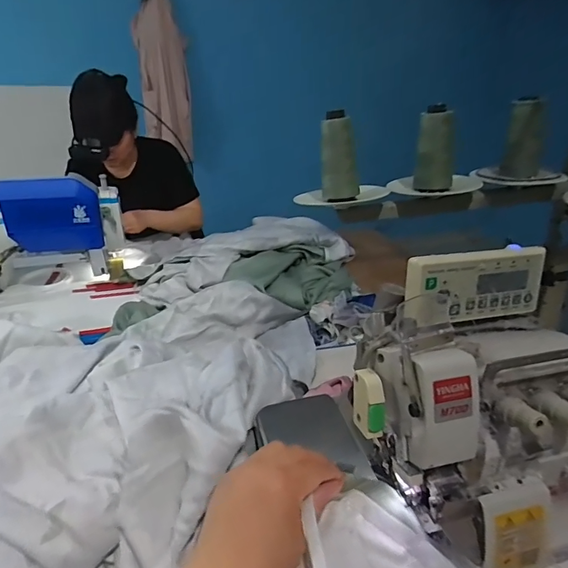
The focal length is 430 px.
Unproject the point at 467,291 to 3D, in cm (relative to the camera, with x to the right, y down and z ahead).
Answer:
(18.1, 0.7, 42.3)

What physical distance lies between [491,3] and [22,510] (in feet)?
4.258

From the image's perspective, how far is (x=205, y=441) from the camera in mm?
401

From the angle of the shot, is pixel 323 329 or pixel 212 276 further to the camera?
pixel 212 276

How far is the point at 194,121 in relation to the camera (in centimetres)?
250.9

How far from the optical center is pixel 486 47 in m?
1.011

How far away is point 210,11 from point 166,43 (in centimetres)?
27.7

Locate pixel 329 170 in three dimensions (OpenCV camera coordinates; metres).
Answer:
(0.058, -0.145, 0.542)

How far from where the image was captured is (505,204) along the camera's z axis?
82.6cm

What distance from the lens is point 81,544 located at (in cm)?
39.0

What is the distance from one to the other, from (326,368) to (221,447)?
31.8 centimetres

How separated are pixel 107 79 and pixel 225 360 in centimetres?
104.4

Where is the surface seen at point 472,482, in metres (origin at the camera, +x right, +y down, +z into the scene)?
(0.162, 0.171, 0.366)

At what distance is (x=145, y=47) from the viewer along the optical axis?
223.3 cm

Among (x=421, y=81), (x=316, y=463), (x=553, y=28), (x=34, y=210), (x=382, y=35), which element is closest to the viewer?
(x=316, y=463)

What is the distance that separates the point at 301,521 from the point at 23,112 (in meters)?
1.551

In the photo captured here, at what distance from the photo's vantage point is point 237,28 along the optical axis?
6.735ft

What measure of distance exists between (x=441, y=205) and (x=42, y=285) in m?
1.045

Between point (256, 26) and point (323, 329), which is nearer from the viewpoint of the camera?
point (323, 329)

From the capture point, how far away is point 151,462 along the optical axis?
0.421m

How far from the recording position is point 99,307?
1008 millimetres

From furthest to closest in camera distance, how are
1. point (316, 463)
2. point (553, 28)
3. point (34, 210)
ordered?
point (34, 210) → point (553, 28) → point (316, 463)

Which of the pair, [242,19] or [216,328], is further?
[242,19]
